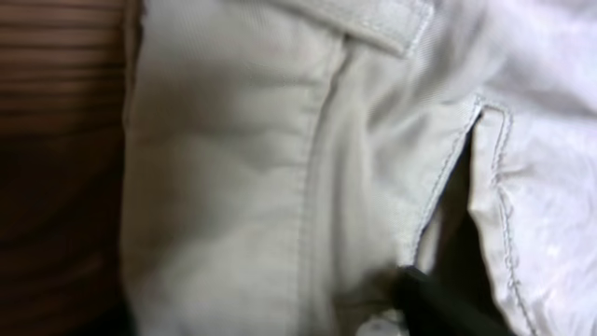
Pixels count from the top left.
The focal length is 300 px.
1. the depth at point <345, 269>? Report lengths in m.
That's 0.114 meters.
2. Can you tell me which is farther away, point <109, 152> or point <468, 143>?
My answer is point <468, 143>.
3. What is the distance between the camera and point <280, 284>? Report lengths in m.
Close to 0.107 meters.
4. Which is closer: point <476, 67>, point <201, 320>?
Point <201, 320> sits closer.
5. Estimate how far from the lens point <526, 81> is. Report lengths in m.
Roughly 0.161 meters.
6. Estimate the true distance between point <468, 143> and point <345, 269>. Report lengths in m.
About 0.085 meters apart.
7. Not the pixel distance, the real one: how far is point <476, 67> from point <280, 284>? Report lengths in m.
The distance is about 0.132 meters.
